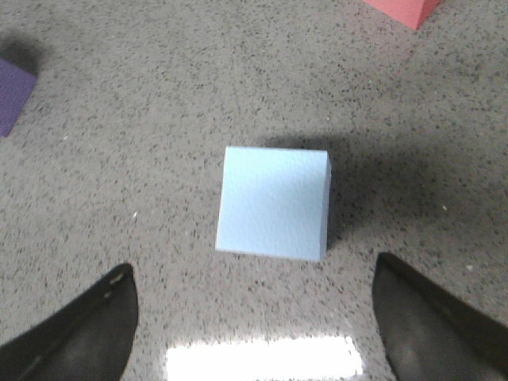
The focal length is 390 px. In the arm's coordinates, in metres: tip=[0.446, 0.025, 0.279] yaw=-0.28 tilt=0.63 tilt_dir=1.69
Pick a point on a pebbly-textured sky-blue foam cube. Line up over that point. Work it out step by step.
Pebbly-textured sky-blue foam cube: at (275, 188)
Going straight down, the gripper lands at: (325, 274)
Gap right in the image ~ -0.017 m
Gap up in the image ~ 0.049 m
Image right, in the arm's axes = (cos(yaw), sin(yaw)) = (cos(-0.28), sin(-0.28)) = (0.961, -0.276)
Image up, in the arm's axes = (-sin(yaw), cos(yaw)) = (0.276, 0.961)
Move = gap right * image right + gap up * image up = -0.017 * (0.961, -0.276) + 0.049 * (0.276, 0.961) = (-0.003, 0.052) m
New position = tip + move = (0.446, 0.025) + (-0.003, 0.052) = (0.443, 0.077) m
Length of the move = sqrt((-0.003)**2 + 0.052**2) = 0.052 m
Already lined up (within 0.02 m)? 0.052 >= 0.02, so no
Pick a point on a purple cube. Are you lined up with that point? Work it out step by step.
Purple cube: at (17, 82)
Going straight down, the gripper lands at: (325, 274)
Gap right in the image ~ -0.245 m
Gap up in the image ~ 0.162 m
Image right, in the arm's axes = (cos(yaw), sin(yaw)) = (cos(-0.28), sin(-0.28)) = (0.961, -0.276)
Image up, in the arm's axes = (-sin(yaw), cos(yaw)) = (0.276, 0.961)
Move = gap right * image right + gap up * image up = -0.245 * (0.961, -0.276) + 0.162 * (0.276, 0.961) = (-0.191, 0.223) m
New position = tip + move = (0.446, 0.025) + (-0.191, 0.223) = (0.255, 0.248) m
Length of the move = sqrt((-0.191)**2 + 0.223**2) = 0.294 m
Lined up (within 0.02 m)? 0.294 >= 0.02, so no
